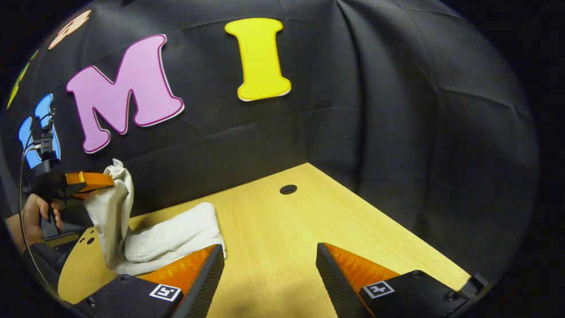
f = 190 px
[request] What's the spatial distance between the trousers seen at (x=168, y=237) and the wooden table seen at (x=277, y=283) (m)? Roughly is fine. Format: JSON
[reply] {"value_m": 0.29}
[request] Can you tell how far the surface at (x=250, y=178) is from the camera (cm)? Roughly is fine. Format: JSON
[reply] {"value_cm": 66}
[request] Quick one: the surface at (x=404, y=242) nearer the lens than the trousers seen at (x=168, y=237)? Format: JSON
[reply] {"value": true}
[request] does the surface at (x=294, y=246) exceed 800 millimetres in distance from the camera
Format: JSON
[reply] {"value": false}
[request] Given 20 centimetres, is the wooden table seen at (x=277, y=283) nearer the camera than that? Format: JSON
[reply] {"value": false}
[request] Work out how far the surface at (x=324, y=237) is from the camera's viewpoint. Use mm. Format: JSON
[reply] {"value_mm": 353}
